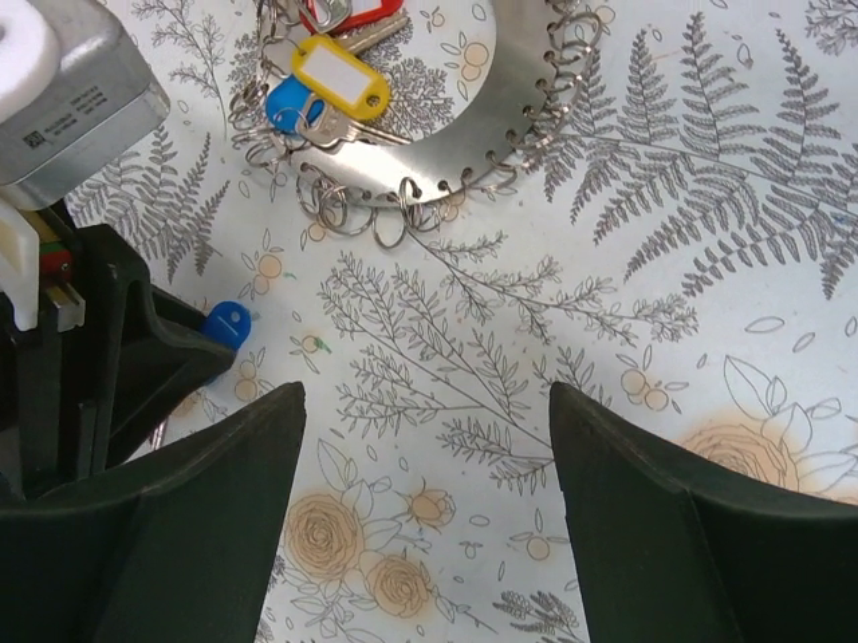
Would a small leftward shift of the gripper, as seen by the wrist camera, take it away from or toward the yellow tag at pixel (326, 67)?
Toward
From the wrist camera's view, on which side of the gripper, left or right, could another object sit without sharing the yellow tag at pixel (326, 67)'s side?
Right
Which side border of the image, left or right, has more space between it and the blue tag at pixel (228, 324)?
Right
